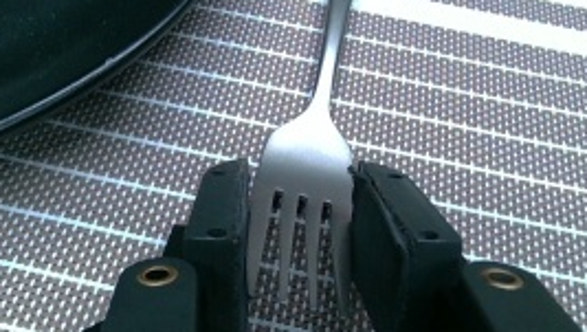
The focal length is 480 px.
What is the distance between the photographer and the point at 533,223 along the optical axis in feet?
0.404

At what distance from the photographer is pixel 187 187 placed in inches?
4.55

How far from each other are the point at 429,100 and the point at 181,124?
70mm

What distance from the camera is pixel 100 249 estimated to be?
0.345ft

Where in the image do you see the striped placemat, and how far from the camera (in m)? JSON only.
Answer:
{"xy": [480, 111], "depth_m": 0.139}

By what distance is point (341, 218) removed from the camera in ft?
0.320

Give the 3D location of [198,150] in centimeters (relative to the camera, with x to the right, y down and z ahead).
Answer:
(-2.4, -0.4, 12.1)

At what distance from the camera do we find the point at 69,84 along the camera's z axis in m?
0.095

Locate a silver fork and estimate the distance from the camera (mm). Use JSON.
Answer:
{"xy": [306, 172], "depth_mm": 101}

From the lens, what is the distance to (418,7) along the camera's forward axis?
15.8 centimetres

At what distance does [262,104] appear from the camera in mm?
131

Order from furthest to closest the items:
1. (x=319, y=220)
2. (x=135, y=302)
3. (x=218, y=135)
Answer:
(x=218, y=135)
(x=319, y=220)
(x=135, y=302)

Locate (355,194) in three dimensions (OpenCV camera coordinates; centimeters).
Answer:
(1.2, 0.6, 9.6)

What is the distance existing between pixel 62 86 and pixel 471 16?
0.413ft

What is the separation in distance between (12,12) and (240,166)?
0.273ft

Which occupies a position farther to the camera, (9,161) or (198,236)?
(9,161)

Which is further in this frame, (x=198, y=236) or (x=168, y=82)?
(x=168, y=82)

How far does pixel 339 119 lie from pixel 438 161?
0.093ft

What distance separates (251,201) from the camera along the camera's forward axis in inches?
3.86
